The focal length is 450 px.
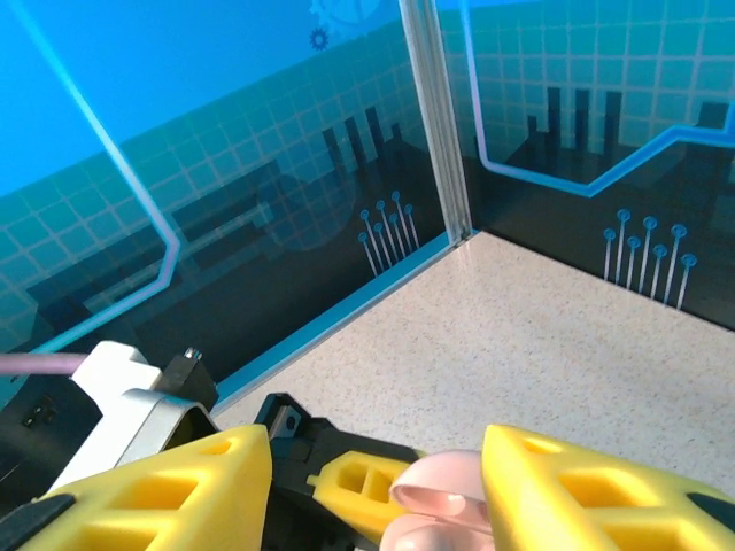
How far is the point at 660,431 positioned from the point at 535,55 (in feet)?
1.656

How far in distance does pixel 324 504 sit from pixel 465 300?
2.104ft

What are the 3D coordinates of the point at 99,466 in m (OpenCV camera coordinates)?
(-0.069, 0.047, 0.113)

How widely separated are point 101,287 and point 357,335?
0.393 metres

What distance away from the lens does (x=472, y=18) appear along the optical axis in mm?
666

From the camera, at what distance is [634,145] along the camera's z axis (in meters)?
0.566

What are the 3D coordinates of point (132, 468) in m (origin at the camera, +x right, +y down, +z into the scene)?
(-0.038, 0.030, 0.072)

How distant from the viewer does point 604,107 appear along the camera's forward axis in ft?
1.880

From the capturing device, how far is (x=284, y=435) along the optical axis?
0.188 meters

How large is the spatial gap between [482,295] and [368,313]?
7.97 inches

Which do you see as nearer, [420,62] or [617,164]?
[617,164]

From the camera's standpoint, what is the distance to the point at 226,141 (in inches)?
25.36

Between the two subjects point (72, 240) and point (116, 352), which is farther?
point (72, 240)

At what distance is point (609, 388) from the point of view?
568 mm

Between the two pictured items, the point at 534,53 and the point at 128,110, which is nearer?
the point at 128,110

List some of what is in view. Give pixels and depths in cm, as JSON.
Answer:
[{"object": "lid", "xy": [449, 480], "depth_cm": 12.7}]

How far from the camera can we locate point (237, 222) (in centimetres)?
69.8

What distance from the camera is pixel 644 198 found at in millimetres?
592
